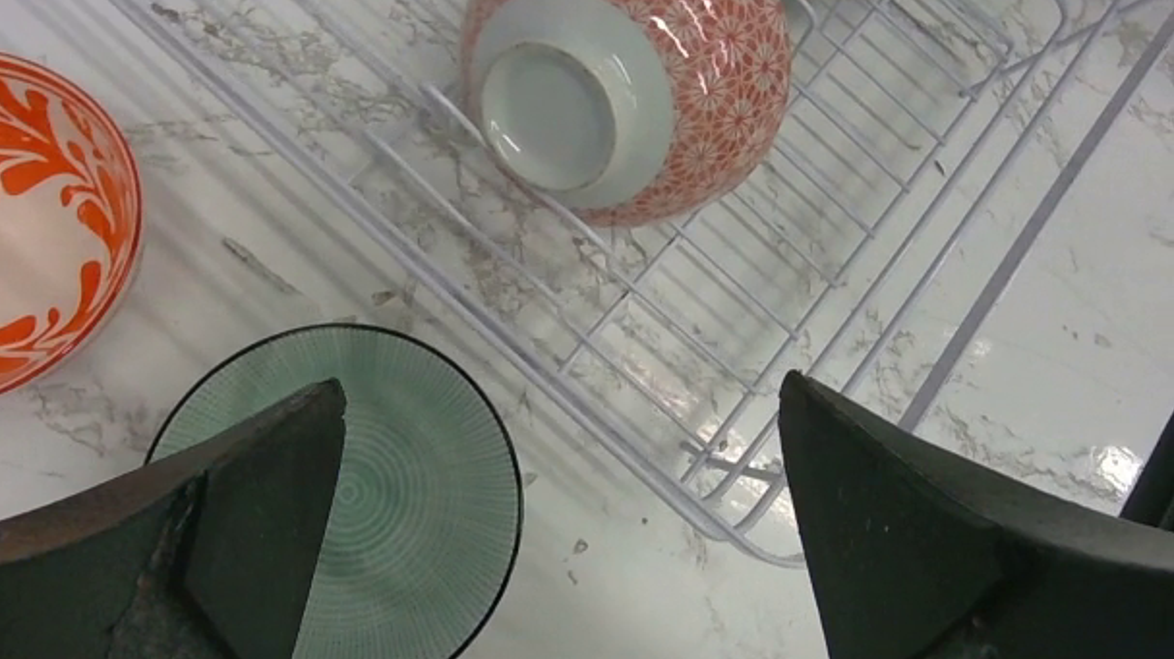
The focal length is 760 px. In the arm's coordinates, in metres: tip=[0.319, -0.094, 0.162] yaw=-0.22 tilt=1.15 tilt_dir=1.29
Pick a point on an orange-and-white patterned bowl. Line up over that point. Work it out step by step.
Orange-and-white patterned bowl: pixel (627, 39)
Going straight down, the gripper lands at: (513, 453)
Gap right in the picture ≈ 0.023 m
Gap up in the picture ≈ 0.104 m
Picture right, in the arm's axes = (cos(yaw), sin(yaw)) = (cos(-0.22), sin(-0.22)) = (0.976, -0.218)
Picture up, in the arm's axes = (-sin(yaw), cos(yaw)) = (0.218, 0.976)
Move = gap right · picture right + gap up · picture up = 0.023 · (0.976, -0.218) + 0.104 · (0.218, 0.976) = (0.045, 0.096) m
Target = tip + move = (0.319, -0.094) + (0.045, 0.096) = (0.364, 0.002) m
Length of the move = √(0.045² + 0.096²) = 0.106 m
Lined up to begin with (within 0.02 m)? 0.106 ≥ 0.02, so no
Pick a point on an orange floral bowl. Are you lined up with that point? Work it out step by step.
Orange floral bowl: pixel (39, 182)
Going straight down, the gripper lands at: (513, 453)
Gap right in the picture ≈ -0.173 m
Gap up in the picture ≈ 0.091 m
Picture right, in the arm's axes = (cos(yaw), sin(yaw)) = (cos(-0.22), sin(-0.22)) = (0.976, -0.218)
Picture up, in the arm's axes = (-sin(yaw), cos(yaw)) = (0.218, 0.976)
Move = gap right · picture right + gap up · picture up = -0.173 · (0.976, -0.218) + 0.091 · (0.218, 0.976) = (-0.149, 0.127) m
Target = tip + move = (0.319, -0.094) + (-0.149, 0.127) = (0.170, 0.033) m
Length of the move = √((-0.149)² + 0.127²) = 0.196 m
Lined up (within 0.02 m)? 0.196 ≥ 0.02, so no
